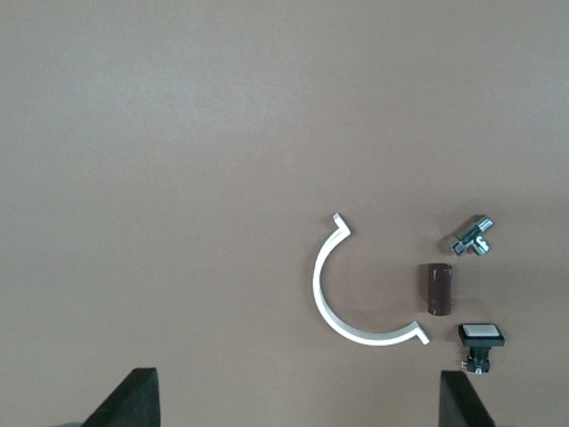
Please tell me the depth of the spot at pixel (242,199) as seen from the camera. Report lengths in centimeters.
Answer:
Maybe 61.1cm.
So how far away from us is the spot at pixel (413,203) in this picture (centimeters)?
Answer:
58.6cm.
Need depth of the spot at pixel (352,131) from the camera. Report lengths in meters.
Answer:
The depth is 0.582m.
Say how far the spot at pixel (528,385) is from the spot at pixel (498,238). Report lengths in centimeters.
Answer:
Approximately 20.8cm.
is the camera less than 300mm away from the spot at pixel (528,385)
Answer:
no
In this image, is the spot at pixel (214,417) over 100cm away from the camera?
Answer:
no
